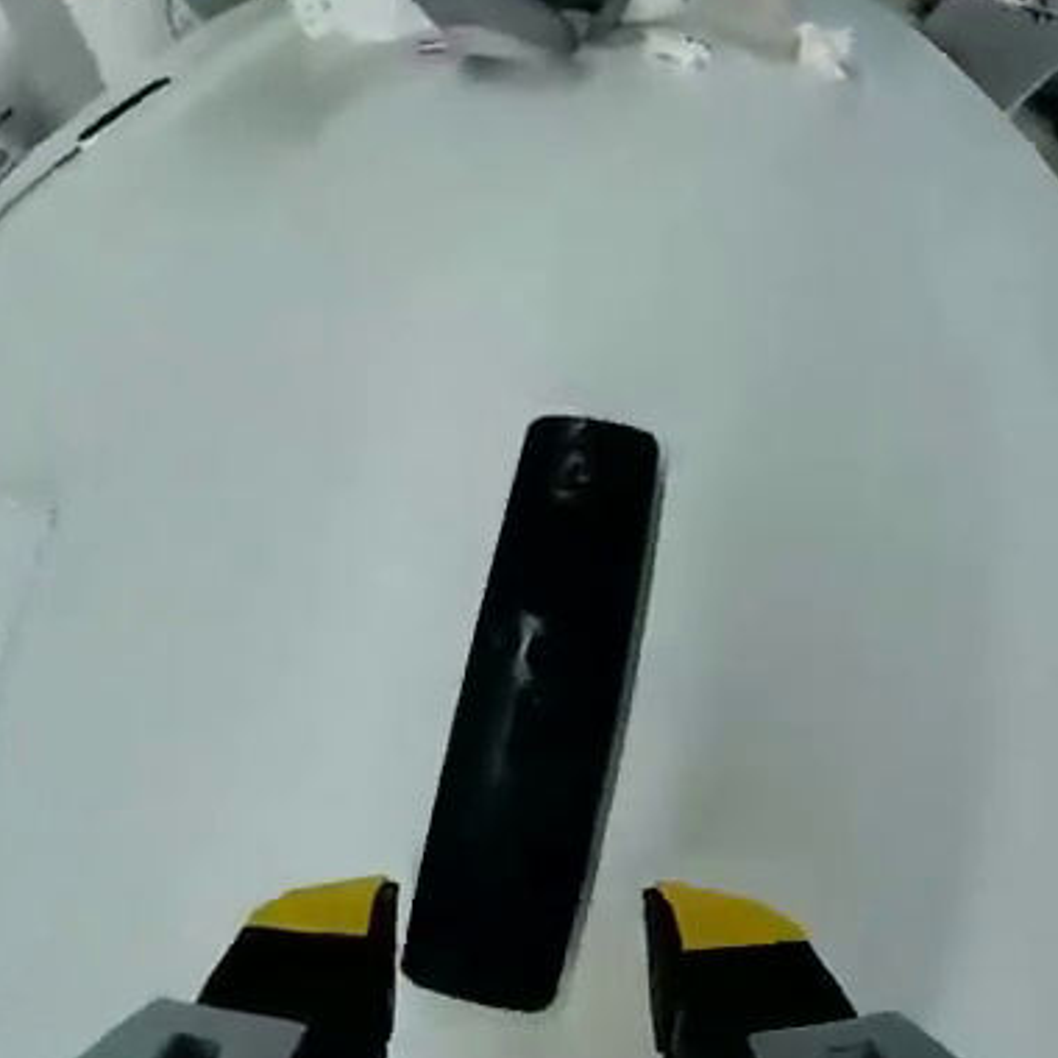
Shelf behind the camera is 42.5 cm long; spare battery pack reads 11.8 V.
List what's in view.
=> A long black remote-like object, a pale tabletop, two black and yellow gripper fingers, and blurry clutter along the top edge.
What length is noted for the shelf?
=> 42.5 cm
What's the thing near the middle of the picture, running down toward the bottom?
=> It's a long, glossy black object with rounded corners, likely a remote.
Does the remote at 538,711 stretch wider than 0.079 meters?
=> no
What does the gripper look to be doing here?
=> It looks to be lining up to grasp a long black object that looks like a remote.
